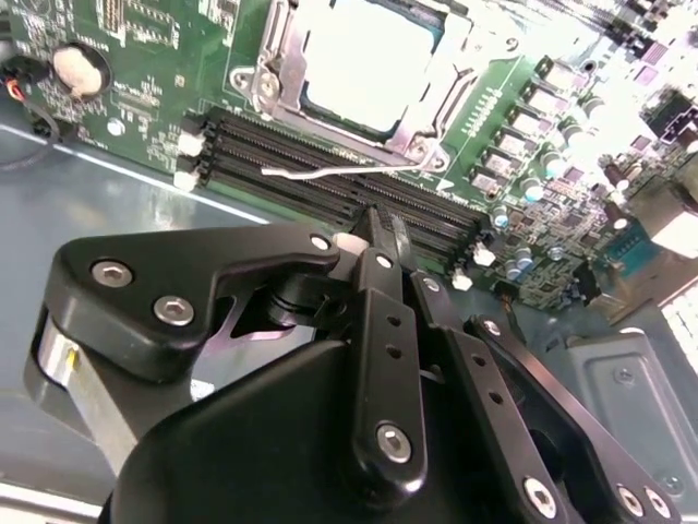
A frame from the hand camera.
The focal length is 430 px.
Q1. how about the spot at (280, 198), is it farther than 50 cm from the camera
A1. nope

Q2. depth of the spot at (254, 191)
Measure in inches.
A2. around 9 in

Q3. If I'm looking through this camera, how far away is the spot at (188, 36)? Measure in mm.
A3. around 175 mm

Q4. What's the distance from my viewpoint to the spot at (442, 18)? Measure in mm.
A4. around 156 mm

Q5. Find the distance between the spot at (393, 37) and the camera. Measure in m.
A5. around 0.16 m

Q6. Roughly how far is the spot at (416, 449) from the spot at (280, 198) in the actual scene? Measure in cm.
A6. around 17 cm

